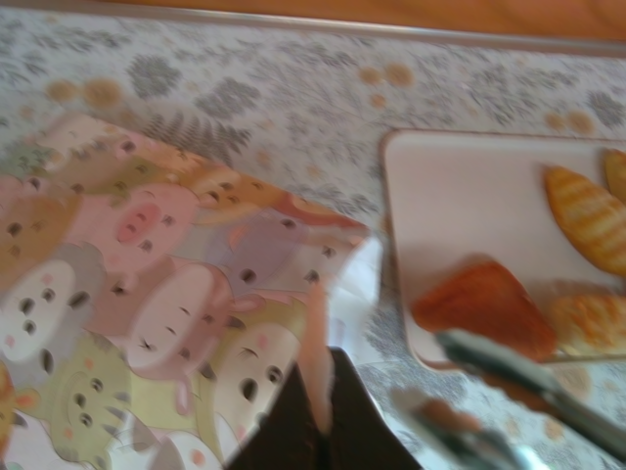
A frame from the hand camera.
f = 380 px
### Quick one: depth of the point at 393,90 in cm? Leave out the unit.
48.5

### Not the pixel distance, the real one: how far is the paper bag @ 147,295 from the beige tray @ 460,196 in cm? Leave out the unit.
37.4

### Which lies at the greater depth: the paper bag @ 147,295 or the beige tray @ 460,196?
beige tray

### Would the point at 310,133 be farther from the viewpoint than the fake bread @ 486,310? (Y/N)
Y

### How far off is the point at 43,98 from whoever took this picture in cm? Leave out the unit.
40.5

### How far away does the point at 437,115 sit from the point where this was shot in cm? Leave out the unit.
48.2

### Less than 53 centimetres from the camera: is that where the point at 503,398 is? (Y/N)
Y

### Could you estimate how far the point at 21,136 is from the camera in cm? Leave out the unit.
38.7

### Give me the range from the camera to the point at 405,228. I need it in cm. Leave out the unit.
41.7

